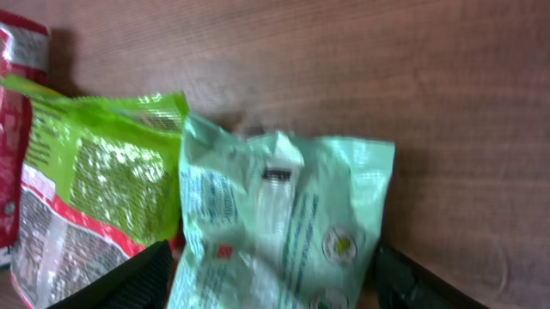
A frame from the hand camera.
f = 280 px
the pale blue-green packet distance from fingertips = 2.2 cm
